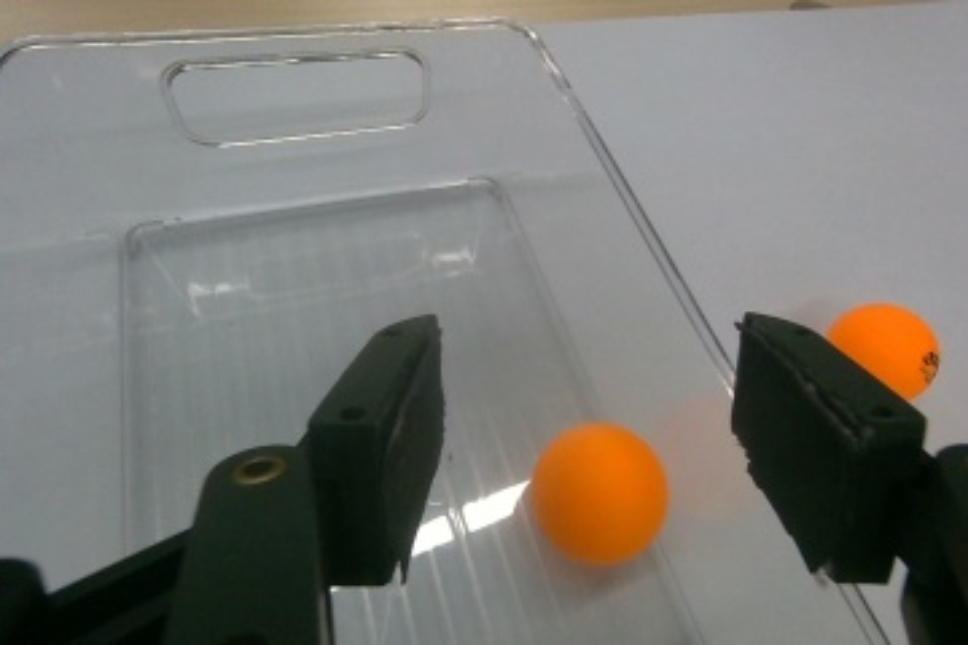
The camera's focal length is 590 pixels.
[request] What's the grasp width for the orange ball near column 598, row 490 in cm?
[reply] ~3.9 centimetres
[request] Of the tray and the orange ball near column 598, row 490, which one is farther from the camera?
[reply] The tray
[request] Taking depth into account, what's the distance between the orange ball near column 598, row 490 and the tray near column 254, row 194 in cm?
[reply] ~18.4 centimetres
